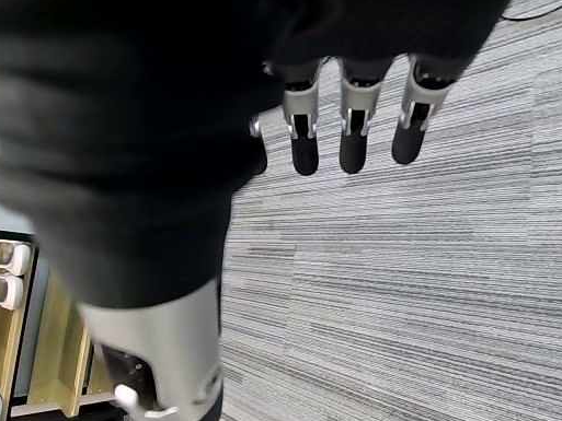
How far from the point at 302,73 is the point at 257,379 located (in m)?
0.873

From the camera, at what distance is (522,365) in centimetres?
49.4

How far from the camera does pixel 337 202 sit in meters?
0.786

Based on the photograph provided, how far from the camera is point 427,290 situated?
0.611 metres

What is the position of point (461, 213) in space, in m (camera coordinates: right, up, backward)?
(0.316, -0.007, -0.598)

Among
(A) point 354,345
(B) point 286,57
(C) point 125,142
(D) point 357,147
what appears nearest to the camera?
(C) point 125,142

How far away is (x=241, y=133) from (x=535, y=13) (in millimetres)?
744

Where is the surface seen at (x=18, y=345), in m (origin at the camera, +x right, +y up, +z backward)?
(-0.699, -0.359, -0.900)

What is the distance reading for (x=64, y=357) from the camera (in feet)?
3.366

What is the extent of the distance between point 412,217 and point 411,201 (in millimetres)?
31

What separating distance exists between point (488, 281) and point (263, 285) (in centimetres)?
52.1

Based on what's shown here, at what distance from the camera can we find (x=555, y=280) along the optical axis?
19.34 inches

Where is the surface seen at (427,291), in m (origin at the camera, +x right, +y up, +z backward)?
(0.267, -0.148, -0.611)

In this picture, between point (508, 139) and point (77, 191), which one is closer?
point (77, 191)

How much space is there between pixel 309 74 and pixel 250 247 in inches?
33.96

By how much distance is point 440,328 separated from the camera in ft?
1.906

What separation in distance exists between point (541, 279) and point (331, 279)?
14.90 inches

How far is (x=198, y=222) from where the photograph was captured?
0.061 metres

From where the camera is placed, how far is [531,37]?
0.583 meters

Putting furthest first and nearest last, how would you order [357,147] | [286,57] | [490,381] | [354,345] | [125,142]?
1. [354,345]
2. [490,381]
3. [357,147]
4. [286,57]
5. [125,142]

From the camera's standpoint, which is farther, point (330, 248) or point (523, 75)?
point (330, 248)

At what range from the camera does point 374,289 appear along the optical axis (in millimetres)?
682
